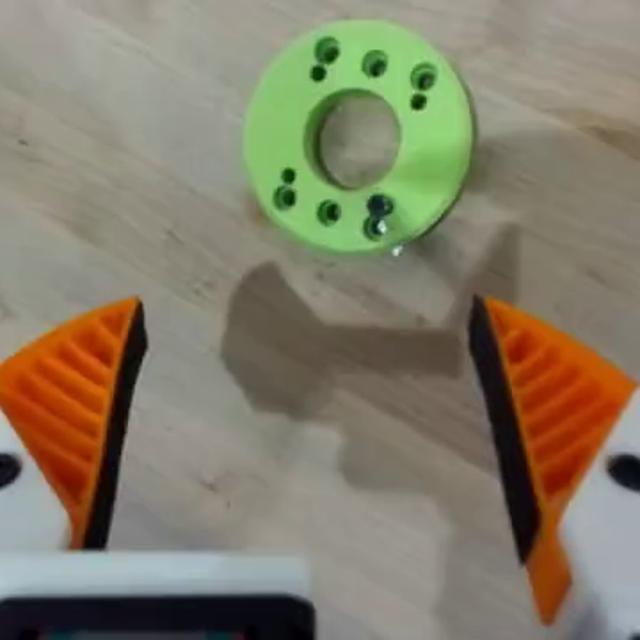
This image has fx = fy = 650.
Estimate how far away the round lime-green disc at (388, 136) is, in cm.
25.5
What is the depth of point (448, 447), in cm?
27.9
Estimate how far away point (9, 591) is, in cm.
10.8
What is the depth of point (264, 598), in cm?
10.9
